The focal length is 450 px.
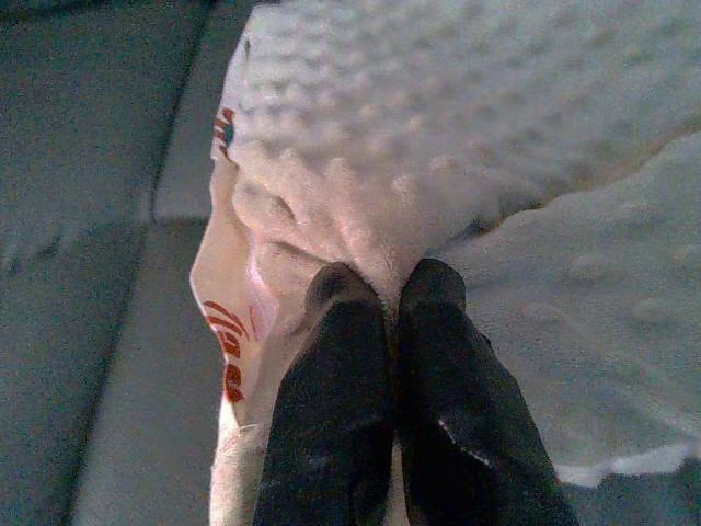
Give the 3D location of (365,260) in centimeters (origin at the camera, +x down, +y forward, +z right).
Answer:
(0.0, 9.0, 0.2)

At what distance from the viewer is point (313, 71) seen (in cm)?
15.8

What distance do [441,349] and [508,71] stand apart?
0.387 feet

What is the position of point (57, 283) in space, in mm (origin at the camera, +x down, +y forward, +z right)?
(13, 263, -177)

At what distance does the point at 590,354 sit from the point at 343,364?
0.06 m

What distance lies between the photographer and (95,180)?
313 mm

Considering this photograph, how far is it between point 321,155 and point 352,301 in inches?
2.55

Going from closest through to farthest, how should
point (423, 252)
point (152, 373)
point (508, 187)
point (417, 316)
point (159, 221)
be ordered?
point (417, 316), point (423, 252), point (508, 187), point (152, 373), point (159, 221)

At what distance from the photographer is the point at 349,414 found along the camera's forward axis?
5.8 cm

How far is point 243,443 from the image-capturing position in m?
0.09

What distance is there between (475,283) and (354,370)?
2.01 inches

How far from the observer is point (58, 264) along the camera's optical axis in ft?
0.89

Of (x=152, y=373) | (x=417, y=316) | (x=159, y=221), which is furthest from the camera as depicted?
(x=159, y=221)

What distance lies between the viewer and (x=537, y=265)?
107mm

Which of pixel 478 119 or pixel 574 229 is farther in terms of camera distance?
pixel 478 119

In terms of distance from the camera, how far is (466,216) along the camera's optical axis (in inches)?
4.33

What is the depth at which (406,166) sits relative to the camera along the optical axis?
120 millimetres

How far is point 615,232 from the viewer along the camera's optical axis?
0.356 ft

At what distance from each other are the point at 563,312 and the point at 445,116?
2.78 inches

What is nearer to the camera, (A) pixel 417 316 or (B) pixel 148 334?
(A) pixel 417 316

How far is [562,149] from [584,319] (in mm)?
54

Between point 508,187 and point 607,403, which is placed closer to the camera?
point 607,403

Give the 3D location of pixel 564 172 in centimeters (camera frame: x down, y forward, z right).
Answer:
(-2.5, 12.3, 5.9)
